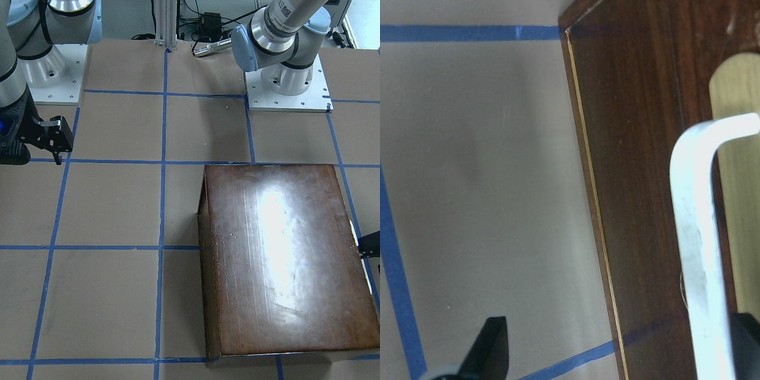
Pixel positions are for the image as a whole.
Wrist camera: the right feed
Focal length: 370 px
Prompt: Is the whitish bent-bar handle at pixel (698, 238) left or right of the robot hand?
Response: right

